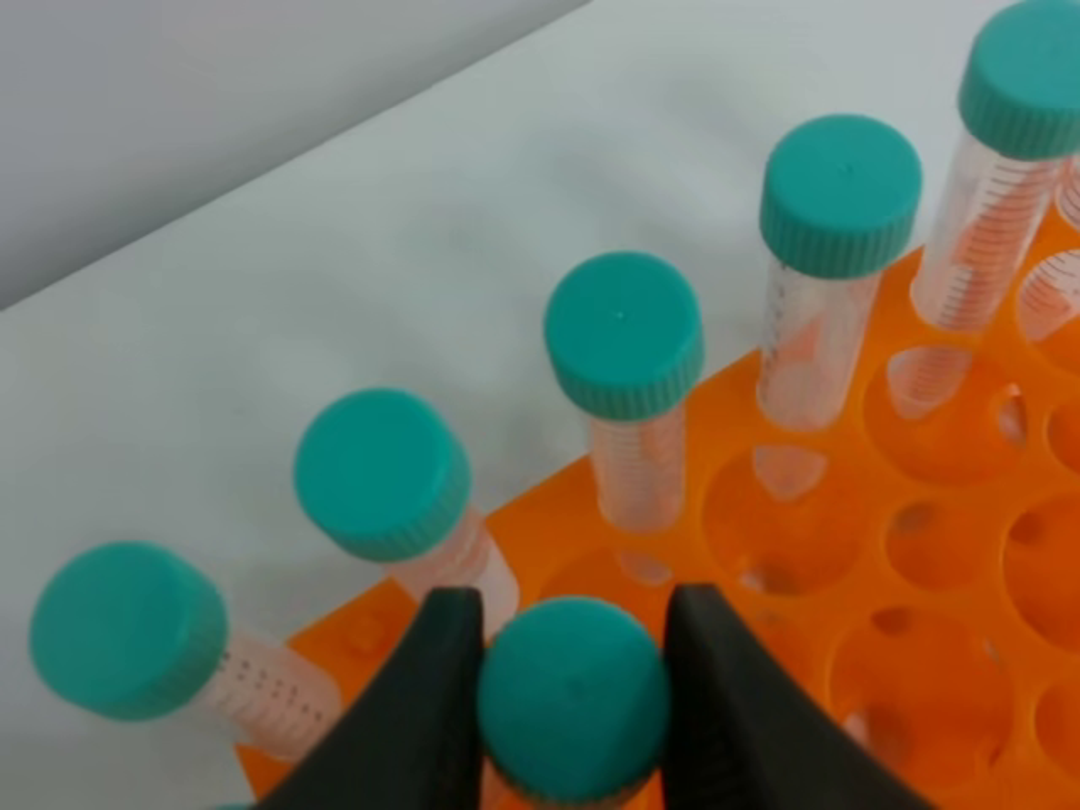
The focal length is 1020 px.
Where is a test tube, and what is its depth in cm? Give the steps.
Position in the image: (576, 711)
Endpoints: (478, 703), (669, 703)
Apparent span = 669 - 478 = 191 px
Real span: about 2.0 cm
Depth = focal length * real span / apparent span = 1020 * 2.0 / 191 = 10.7 cm
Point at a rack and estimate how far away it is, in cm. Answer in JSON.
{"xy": [947, 574], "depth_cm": 17.8}
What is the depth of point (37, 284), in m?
0.310
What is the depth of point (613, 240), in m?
0.283
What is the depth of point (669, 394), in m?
0.133
